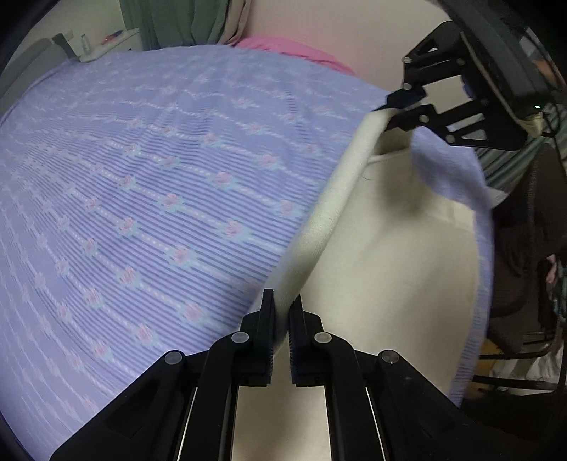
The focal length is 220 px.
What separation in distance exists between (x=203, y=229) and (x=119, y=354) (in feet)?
0.562

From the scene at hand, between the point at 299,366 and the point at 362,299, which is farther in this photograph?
the point at 362,299

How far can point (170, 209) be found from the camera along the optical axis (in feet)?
0.711

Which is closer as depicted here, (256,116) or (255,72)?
(256,116)

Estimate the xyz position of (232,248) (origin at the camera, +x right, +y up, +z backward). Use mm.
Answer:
(-49, -8, -213)

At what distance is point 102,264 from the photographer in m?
0.185

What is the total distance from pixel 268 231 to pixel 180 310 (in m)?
0.120

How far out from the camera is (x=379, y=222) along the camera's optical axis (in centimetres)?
24.7

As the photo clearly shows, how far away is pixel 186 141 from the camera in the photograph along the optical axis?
248 mm

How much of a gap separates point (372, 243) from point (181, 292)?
214mm

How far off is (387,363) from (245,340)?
0.177 ft

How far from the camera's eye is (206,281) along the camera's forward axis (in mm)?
200

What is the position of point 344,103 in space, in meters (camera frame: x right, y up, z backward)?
(0.110, 0.242, -0.313)

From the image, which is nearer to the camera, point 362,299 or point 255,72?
point 362,299

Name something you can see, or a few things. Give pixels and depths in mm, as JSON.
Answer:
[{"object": "purple flowered bedspread", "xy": [141, 199], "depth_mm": 216}, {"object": "cream pants", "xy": [382, 255], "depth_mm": 230}]

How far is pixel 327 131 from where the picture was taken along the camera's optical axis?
11.10 inches

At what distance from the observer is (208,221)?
0.218 m

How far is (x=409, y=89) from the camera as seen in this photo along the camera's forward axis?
0.139 metres
